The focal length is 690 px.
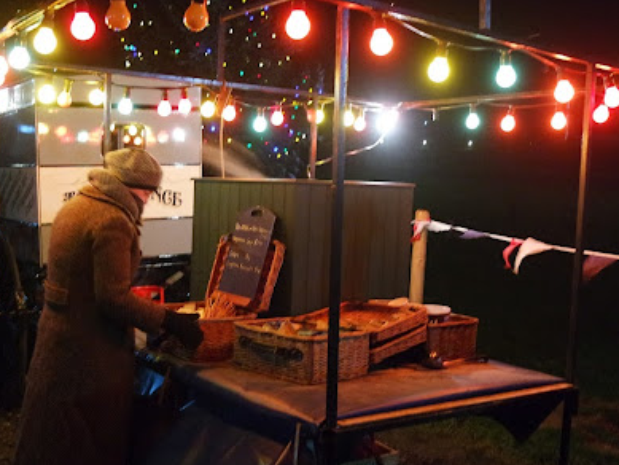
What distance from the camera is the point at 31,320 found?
6.67 m

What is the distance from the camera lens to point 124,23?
11.1 ft

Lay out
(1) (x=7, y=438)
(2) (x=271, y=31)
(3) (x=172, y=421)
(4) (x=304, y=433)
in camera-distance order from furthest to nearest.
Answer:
(2) (x=271, y=31) → (1) (x=7, y=438) → (3) (x=172, y=421) → (4) (x=304, y=433)

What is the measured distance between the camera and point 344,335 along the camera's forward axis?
3.82 metres

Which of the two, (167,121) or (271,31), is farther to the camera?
(271,31)

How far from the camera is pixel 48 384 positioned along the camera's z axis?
3728 mm

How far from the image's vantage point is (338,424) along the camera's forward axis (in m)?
3.29

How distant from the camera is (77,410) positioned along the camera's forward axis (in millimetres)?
3704

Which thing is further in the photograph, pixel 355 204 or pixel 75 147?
pixel 75 147

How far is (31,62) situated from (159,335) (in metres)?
3.93

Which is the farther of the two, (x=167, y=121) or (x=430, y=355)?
(x=167, y=121)

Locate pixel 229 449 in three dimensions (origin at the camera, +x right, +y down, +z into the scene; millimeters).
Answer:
(-408, 1119, 3633)

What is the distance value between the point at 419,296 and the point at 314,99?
2.52 m

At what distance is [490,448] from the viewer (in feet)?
20.9

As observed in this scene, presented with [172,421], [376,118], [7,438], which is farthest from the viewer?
[376,118]

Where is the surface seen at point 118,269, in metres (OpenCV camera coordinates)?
(-1.00, 0.19, 3.67)

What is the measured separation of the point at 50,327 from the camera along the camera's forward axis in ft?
12.5

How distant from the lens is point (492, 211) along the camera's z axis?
105 ft

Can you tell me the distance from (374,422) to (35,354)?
193 centimetres

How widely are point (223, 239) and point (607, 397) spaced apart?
17.4 feet

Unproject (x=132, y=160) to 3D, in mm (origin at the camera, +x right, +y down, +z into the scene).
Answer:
(-987, -408, 3882)

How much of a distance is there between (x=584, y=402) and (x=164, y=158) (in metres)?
6.39

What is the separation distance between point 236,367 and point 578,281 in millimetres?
2297
